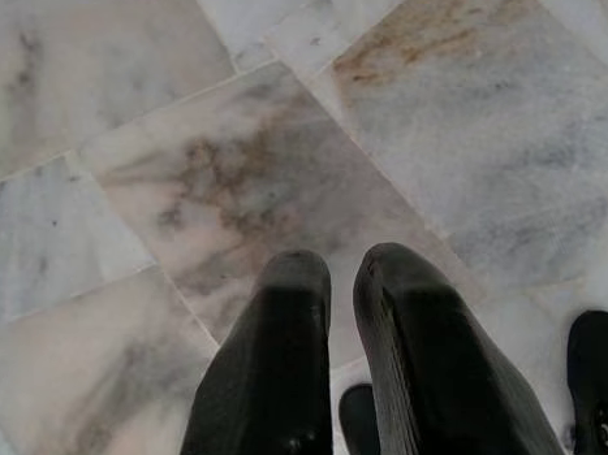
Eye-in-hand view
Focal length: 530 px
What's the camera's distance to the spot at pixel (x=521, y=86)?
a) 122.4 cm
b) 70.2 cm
b)

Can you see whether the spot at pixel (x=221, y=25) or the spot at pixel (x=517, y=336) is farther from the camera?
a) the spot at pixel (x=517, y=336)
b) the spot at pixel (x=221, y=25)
b)

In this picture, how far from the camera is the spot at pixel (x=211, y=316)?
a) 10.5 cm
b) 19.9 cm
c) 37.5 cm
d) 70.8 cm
d)

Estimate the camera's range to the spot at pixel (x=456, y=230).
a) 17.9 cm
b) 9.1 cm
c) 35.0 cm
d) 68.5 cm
d)

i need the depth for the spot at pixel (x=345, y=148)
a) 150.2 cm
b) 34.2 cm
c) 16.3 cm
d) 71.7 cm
d)

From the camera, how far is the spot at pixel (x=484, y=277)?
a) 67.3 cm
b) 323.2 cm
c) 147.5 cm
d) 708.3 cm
a)

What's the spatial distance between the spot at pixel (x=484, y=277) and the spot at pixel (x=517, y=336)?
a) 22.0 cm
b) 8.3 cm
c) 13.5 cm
b)

